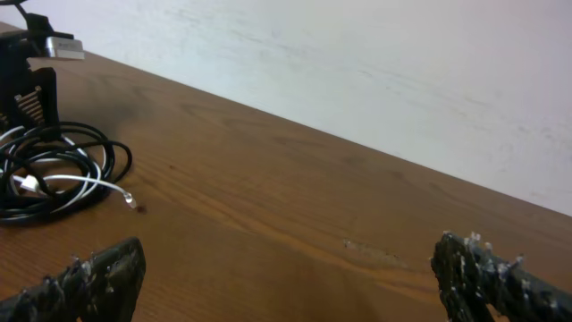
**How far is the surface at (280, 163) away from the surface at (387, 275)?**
24cm.

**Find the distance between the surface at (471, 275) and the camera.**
7cm.

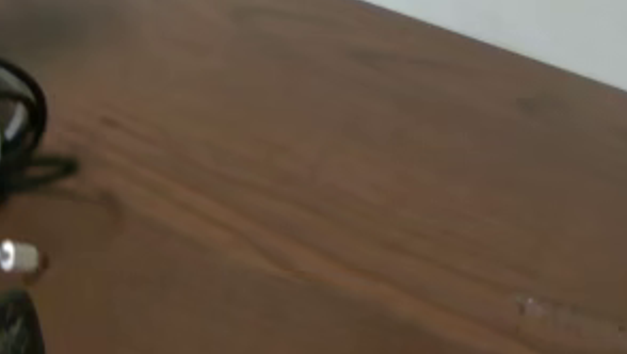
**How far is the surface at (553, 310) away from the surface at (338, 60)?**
26cm.

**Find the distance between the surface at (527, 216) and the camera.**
43cm.

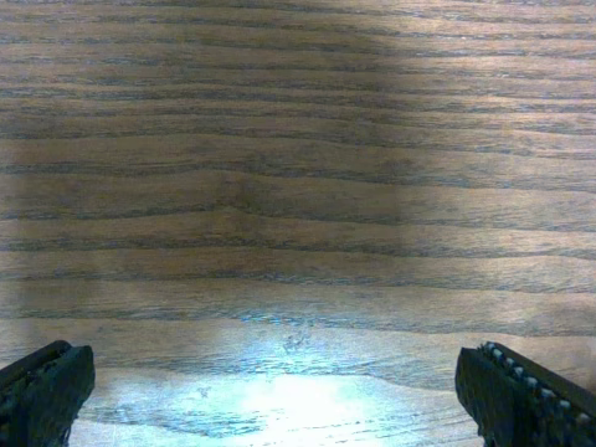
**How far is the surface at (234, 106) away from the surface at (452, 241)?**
8cm.

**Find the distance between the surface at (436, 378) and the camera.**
13cm.

